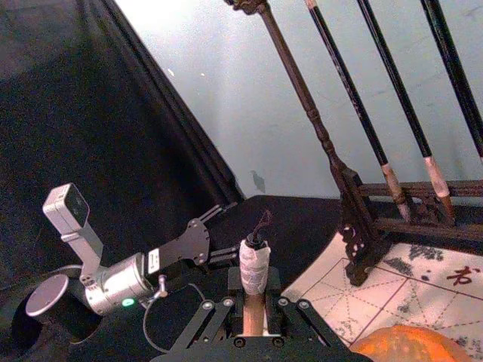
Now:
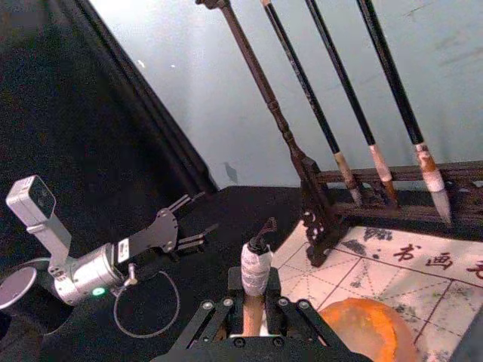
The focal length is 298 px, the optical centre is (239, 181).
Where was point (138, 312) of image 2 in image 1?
[164, 323]
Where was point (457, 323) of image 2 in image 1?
out of view
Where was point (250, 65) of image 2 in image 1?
[289, 71]
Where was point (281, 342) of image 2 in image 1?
on the gripper
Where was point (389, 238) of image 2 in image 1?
[440, 258]
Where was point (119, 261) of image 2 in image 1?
[149, 272]
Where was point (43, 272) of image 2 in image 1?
[75, 280]
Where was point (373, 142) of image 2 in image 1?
[430, 154]
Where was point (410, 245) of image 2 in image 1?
[466, 267]
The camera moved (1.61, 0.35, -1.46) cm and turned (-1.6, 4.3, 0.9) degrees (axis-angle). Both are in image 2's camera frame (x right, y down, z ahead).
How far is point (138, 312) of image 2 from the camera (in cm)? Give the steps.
Same point in image 1: (164, 323)
Lens distortion: small
With the camera's turn undone = (164, 323) rotated by (1.6, -4.3, -0.9) degrees = (143, 317)
Disparity in x = 143 - 138 = 5 px, too small to triangulate
Depth by eye ≈ 56.8 cm
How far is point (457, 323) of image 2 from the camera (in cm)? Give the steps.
Same point in image 1: out of view, so can't triangulate
Depth by eye ≈ 23.4 cm
